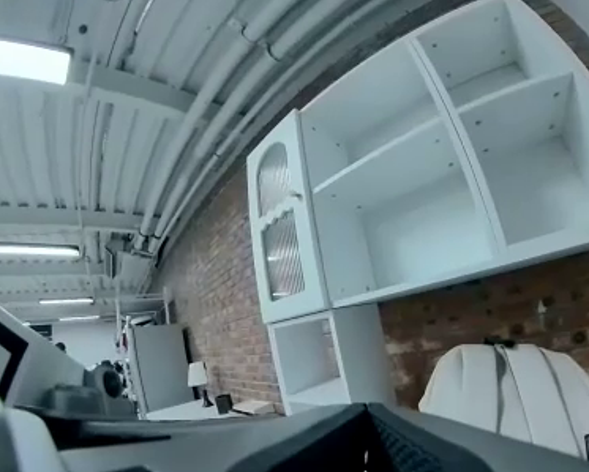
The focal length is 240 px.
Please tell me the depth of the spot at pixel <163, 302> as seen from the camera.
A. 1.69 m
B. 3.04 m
B

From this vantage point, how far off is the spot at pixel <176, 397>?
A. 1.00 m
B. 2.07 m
B

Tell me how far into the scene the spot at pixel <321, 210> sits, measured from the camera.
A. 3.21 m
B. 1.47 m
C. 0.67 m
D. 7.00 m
C

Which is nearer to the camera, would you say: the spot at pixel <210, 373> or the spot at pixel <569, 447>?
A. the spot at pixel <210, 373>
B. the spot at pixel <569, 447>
B

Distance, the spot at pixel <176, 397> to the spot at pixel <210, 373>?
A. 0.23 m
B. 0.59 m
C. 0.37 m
B

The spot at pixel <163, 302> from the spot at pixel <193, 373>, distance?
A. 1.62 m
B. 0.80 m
A

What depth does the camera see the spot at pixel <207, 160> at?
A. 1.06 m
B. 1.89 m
B

